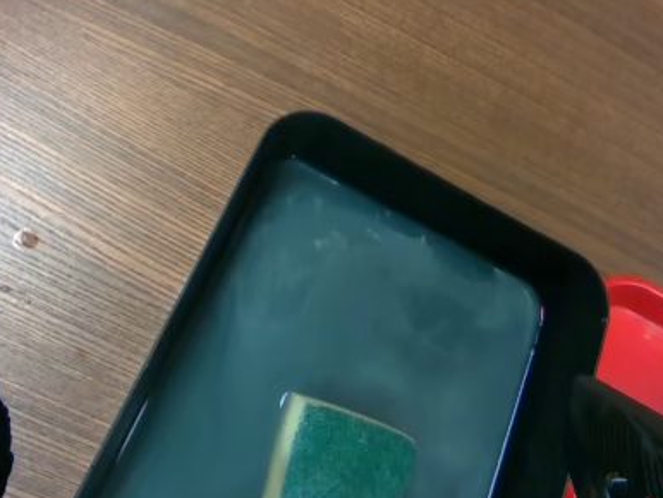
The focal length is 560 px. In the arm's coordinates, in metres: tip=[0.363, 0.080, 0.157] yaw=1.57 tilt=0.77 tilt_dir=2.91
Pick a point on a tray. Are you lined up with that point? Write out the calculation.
Tray: at (406, 285)
Spot straight below the gripper: (201, 386)
Error right in the image ≈ 0.101 m
Error up in the image ≈ 0.050 m
Image right, in the arm's axes = (cos(yaw), sin(yaw)) = (cos(1.57), sin(1.57)) = (0.001, 1.000)
Image up, in the arm's axes = (-sin(yaw), cos(yaw)) = (-1.000, 0.001)
Move = error right * image right + error up * image up = 0.101 * (0.001, 1.000) + 0.050 * (-1.000, 0.001) = (-0.050, 0.101) m
New position = tip + move = (0.363, 0.080) + (-0.050, 0.101) = (0.313, 0.181) m
Distance to move = sqrt((-0.050)^2 + 0.101^2) = 0.113 m
Lined up (within 0.02 m)? 0.113 >= 0.02, so no
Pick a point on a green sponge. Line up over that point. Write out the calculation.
Green sponge: at (344, 459)
Spot straight below the gripper: (201, 386)
Error right in the image ≈ 0.058 m
Error up in the image ≈ -0.028 m
Image right, in the arm's axes = (cos(yaw), sin(yaw)) = (cos(1.57), sin(1.57)) = (0.001, 1.000)
Image up, in the arm's axes = (-sin(yaw), cos(yaw)) = (-1.000, 0.001)
Move = error right * image right + error up * image up = 0.058 * (0.001, 1.000) + (-0.028) * (-1.000, 0.001) = (0.028, 0.058) m
New position = tip + move = (0.363, 0.080) + (0.028, 0.058) = (0.391, 0.138) m
Distance to move = sqrt(0.028^2 + 0.058^2) = 0.064 m
Already lined up (within 0.02 m)? 0.064 >= 0.02, so no
